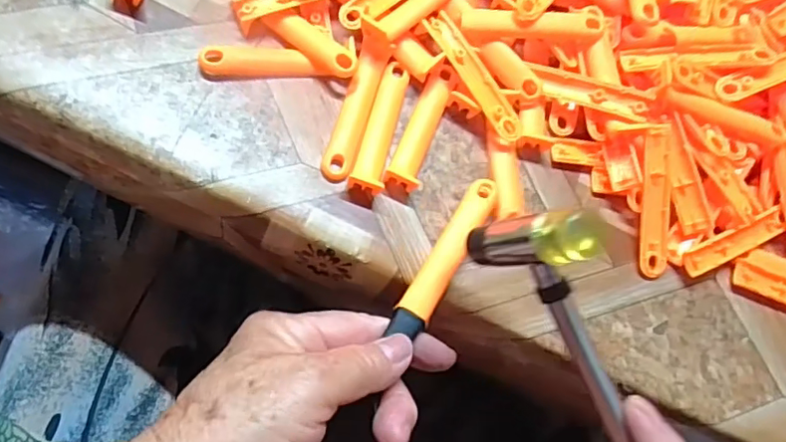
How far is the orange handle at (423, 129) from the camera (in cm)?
28.7
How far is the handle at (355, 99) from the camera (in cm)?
28.3
